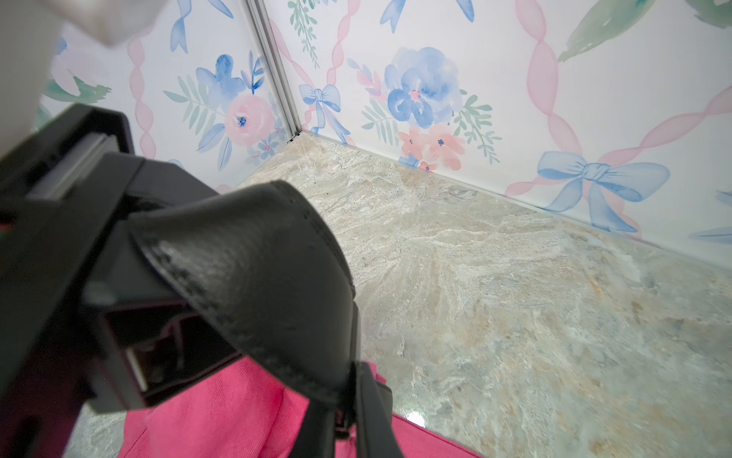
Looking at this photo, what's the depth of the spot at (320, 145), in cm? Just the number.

68.9

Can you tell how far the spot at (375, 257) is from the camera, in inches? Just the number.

17.9

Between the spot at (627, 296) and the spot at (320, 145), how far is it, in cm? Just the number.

64.5

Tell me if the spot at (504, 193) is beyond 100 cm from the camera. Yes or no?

no

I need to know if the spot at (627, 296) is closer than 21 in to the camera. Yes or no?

yes

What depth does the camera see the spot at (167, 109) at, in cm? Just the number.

53.3

